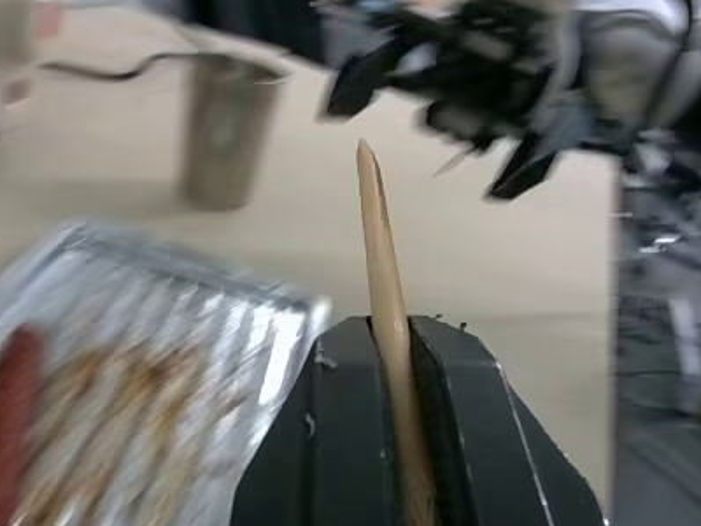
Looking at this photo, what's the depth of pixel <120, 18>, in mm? 788 millimeters.
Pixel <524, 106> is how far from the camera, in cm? 32.4 centimeters.
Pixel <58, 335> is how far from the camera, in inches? 10.7 inches.
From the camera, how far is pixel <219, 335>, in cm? 30.0 centimeters.
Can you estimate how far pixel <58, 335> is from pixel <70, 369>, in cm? 2.1 centimeters.
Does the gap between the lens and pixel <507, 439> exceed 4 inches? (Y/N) N.
